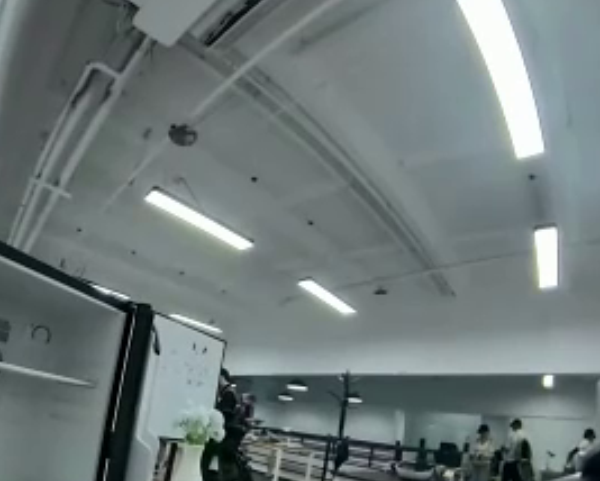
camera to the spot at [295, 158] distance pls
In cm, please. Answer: 360.4 centimeters
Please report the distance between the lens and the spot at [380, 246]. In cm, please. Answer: 485.7 centimeters
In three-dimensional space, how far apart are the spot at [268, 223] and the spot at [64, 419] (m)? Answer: 4.153 meters
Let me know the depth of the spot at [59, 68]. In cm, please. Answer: 243.3 centimeters
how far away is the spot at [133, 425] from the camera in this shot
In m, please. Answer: 0.517 meters
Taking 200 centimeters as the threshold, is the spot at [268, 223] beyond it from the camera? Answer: yes
